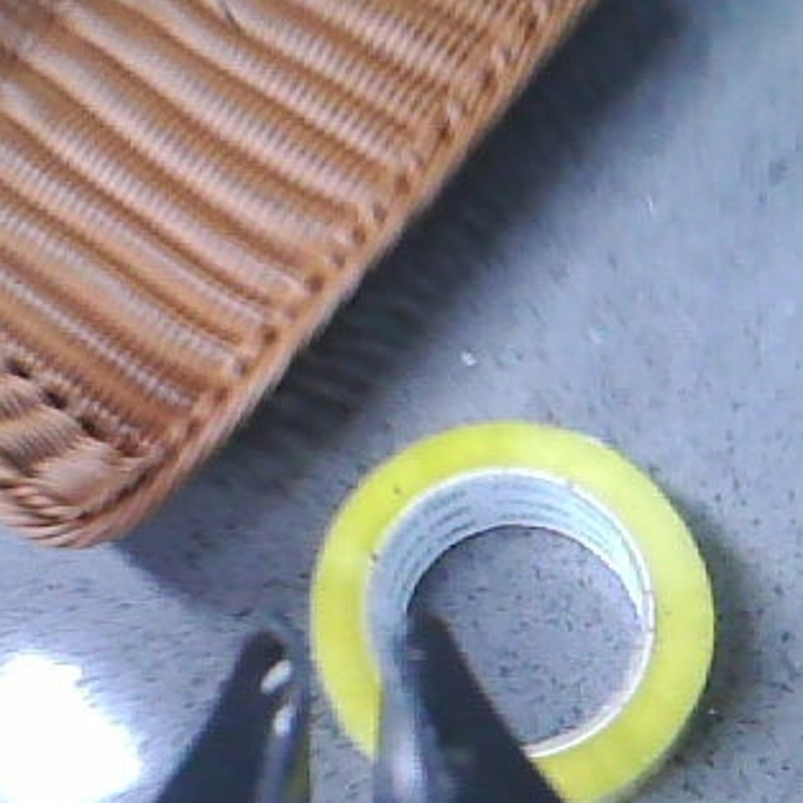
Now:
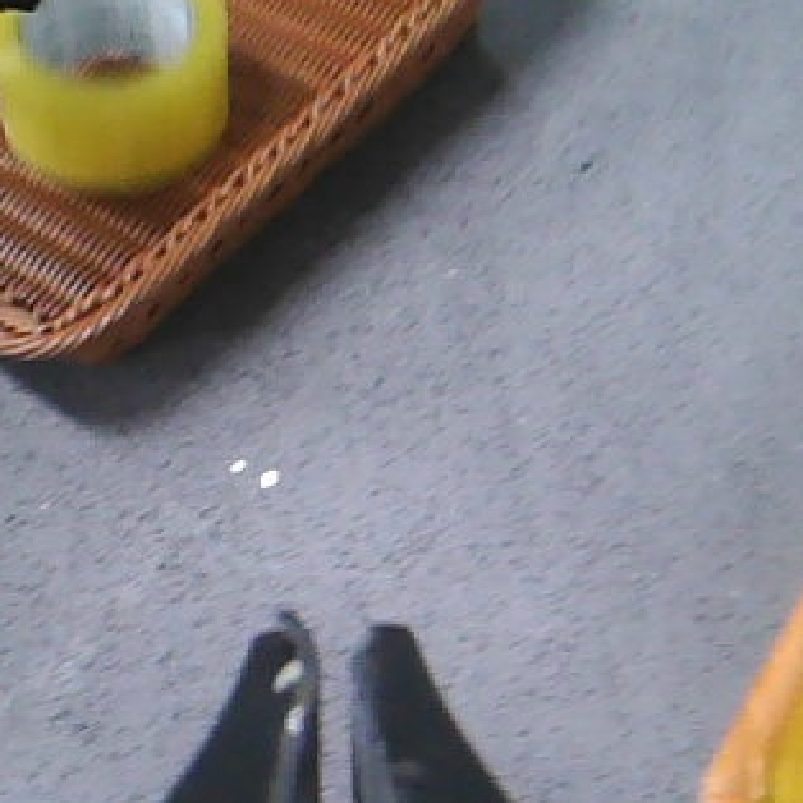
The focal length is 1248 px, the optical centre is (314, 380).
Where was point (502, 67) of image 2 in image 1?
[665, 2]
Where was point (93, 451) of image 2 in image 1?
[158, 586]
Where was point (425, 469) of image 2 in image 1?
[566, 638]
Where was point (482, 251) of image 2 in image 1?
[637, 306]
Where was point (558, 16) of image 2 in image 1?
out of view
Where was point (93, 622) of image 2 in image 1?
out of view
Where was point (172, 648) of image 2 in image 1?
out of view
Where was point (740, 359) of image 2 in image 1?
out of view
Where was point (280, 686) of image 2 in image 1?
on the gripper
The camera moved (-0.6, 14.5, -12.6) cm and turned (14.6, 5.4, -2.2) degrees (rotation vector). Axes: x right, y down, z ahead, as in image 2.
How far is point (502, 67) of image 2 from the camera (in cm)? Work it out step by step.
Same point in image 1: (665, 2)
Lens distortion: small
With the camera's turn undone = (665, 2) rotated by (-14.6, -5.4, 2.2) degrees = (536, 346)
Parallax in y = 346 - 67 = 279 px
Pixels from centre = 346 - 380 = -34 px
Depth = (focal length * move down - pixels from centre * move ahead) / parallax = (1248 * 14.5 - (-34) * (-12.6)) / 279 = (18096 - 428.4) / 279 = 17667.6 / 279 = 63.3 cm
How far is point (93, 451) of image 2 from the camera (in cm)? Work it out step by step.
Same point in image 1: (158, 586)
Lens distortion: small
With the camera's turn undone = (158, 586) rotated by (-14.6, -5.4, 2.2) degrees = (3, 933)
Parallax in y = 933 - 451 = 482 px
Pixels from centre = 933 - 380 = 553 px
Depth = (focal length * move down - pixels from centre * move ahead) / parallax = (1248 * 14.5 - 553 * (-12.6)) / 482 = (18096 - (-6967.8)) / 482 = 25063.8 / 482 = 52.0 cm
